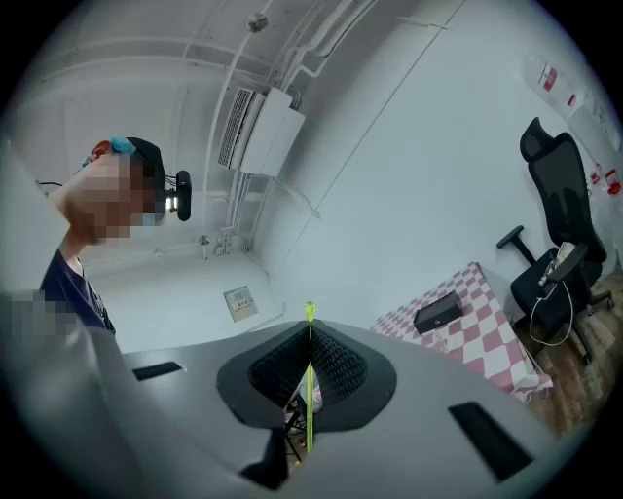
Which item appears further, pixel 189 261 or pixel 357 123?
pixel 189 261

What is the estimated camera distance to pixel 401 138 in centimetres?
92.7

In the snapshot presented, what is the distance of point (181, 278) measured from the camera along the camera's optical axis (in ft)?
6.589

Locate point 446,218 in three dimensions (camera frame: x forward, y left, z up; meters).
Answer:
(0.841, -0.980, 0.215)

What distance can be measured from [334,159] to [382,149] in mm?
521

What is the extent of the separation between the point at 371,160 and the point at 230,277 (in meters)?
2.807

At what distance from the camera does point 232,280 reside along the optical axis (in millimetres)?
2498

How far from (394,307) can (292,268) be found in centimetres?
151.4

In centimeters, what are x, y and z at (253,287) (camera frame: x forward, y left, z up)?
(263.4, 110.8, -73.5)

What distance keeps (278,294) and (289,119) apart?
269.0 centimetres

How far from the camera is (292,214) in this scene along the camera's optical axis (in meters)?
2.038

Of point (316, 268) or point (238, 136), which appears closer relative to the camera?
point (238, 136)

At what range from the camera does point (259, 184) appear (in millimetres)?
2251

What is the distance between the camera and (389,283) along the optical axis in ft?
4.048

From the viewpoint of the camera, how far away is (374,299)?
1.366m

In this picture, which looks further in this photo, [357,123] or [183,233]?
[183,233]

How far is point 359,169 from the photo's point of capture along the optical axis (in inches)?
49.50

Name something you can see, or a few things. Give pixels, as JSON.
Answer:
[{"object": "stick", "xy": [310, 390]}]
